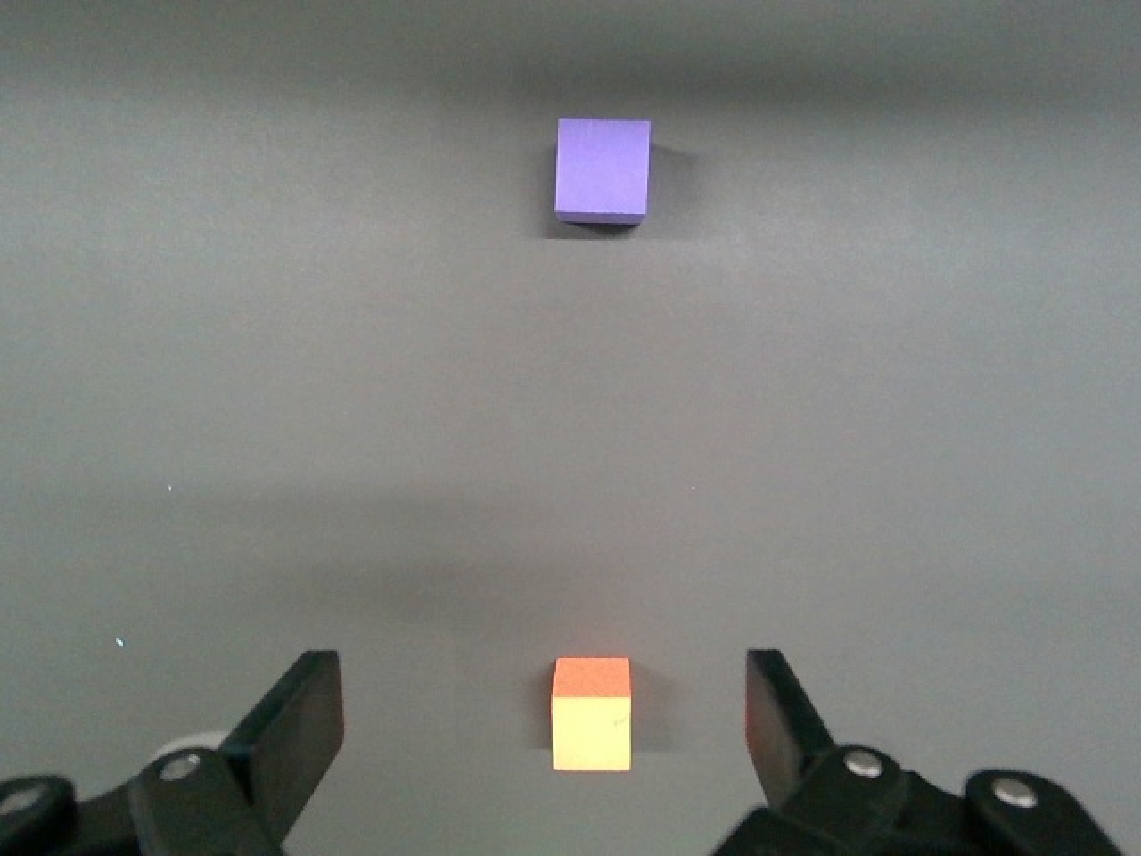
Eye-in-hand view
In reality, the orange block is 62mm wide.
